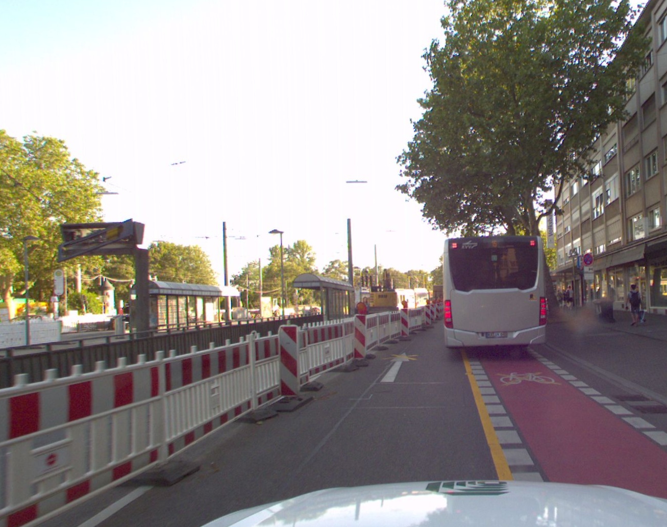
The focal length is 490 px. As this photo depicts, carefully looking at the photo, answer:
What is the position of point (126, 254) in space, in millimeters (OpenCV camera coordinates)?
(-4214, -142, 12241)

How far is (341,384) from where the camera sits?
9.15m

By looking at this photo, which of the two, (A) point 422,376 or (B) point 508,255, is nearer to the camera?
(A) point 422,376

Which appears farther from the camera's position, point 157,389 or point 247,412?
point 247,412

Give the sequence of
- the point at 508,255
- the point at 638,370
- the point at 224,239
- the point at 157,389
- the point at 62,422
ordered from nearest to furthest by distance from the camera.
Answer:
1. the point at 62,422
2. the point at 157,389
3. the point at 638,370
4. the point at 508,255
5. the point at 224,239

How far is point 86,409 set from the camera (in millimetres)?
4068

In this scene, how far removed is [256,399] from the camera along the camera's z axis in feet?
23.3

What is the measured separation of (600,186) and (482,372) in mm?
29516

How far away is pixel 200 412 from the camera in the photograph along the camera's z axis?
5.57 metres

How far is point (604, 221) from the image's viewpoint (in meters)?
31.6

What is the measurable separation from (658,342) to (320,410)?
35.1 ft

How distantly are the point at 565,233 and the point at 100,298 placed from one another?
175 feet

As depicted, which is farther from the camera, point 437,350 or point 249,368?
point 437,350

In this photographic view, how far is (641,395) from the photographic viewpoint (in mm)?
6636

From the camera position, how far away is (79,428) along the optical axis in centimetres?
401

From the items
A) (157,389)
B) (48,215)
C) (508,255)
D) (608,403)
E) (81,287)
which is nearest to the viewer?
(157,389)

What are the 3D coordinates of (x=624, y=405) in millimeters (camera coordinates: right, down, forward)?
(4029, 1952, 6053)

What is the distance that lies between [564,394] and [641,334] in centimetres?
966

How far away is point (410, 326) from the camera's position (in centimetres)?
1847

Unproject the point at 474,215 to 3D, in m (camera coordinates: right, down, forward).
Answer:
(11.74, -3.95, 39.44)

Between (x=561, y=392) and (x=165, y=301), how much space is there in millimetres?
30831

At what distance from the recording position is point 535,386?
786 centimetres

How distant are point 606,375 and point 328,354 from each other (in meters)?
5.48
